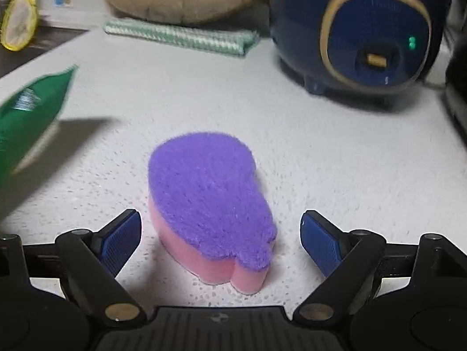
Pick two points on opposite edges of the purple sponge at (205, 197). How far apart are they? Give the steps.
True size ~ 8.9 cm
Endpoints: (184, 134), (236, 290)
Size in pixels = sqrt((236 - 184)**2 + (290 - 134)**2) = 164 px
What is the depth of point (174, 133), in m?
0.285
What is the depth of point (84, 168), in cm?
23.5
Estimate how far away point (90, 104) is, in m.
0.312
